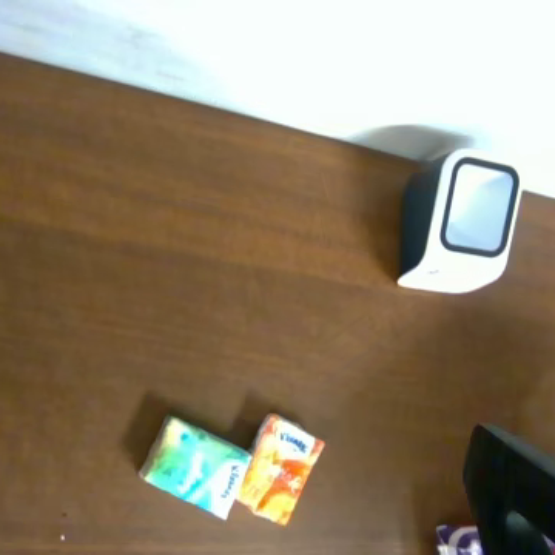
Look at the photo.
- the orange tissue pack at pixel (287, 447) long side: 77mm.
- depth reading for the orange tissue pack at pixel (287, 447): 415mm.
- estimated width of the orange tissue pack at pixel (287, 447): 47mm.
